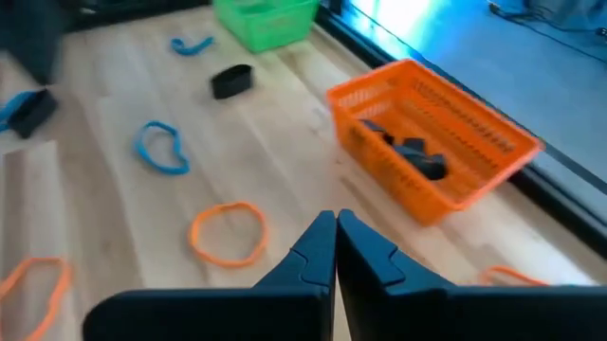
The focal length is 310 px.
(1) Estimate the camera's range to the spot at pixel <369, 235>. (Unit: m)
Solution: 0.082 meters
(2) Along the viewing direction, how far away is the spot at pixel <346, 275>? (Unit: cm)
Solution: 8.3 centimeters
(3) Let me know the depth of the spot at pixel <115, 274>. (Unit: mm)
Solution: 225 millimeters
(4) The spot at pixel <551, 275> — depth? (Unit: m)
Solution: 0.237 meters
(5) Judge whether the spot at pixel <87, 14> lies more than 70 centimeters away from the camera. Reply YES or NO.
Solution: NO
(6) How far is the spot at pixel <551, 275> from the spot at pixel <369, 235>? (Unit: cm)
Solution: 24.0 centimeters
